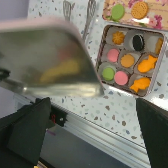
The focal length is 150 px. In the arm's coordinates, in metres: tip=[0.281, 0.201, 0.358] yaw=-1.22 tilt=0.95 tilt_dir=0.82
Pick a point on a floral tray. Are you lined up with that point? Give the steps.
Floral tray: pixel (159, 20)
Spot straight below the gripper: (152, 84)
Offset right in the picture: about 0.008 m
Offset up in the picture: about 0.177 m
Picture right, in the arm's axes = (cos(yaw), sin(yaw)) = (cos(-1.22), sin(-1.22)) = (0.344, -0.939)
Picture up, in the arm's axes = (-sin(yaw), cos(yaw)) = (0.939, 0.344)
Move = offset right * picture right + offset up * picture up = 0.008 * (0.344, -0.939) + 0.177 * (0.939, 0.344) = (0.169, 0.053) m
New position = tip + move = (0.281, 0.201) + (0.169, 0.053) = (0.450, 0.254) m
Distance to move = sqrt(0.169^2 + 0.053^2) = 0.177 m
Lined up (within 0.02 m)? 0.177 >= 0.02, so no
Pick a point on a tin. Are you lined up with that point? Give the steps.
Tin: pixel (164, 51)
Spot straight below the gripper: (152, 84)
Offset right in the picture: about 0.023 m
Offset up in the picture: about 0.089 m
Picture right, in the arm's axes = (cos(yaw), sin(yaw)) = (cos(-1.22), sin(-1.22)) = (0.344, -0.939)
Picture up, in the arm's axes = (-sin(yaw), cos(yaw)) = (0.939, 0.344)
Move = offset right * picture right + offset up * picture up = 0.023 * (0.344, -0.939) + 0.089 * (0.939, 0.344) = (0.091, 0.009) m
New position = tip + move = (0.281, 0.201) + (0.091, 0.009) = (0.372, 0.210) m
Distance to move = sqrt(0.091^2 + 0.009^2) = 0.091 m
Lined up (within 0.02 m)? 0.091 >= 0.02, so no
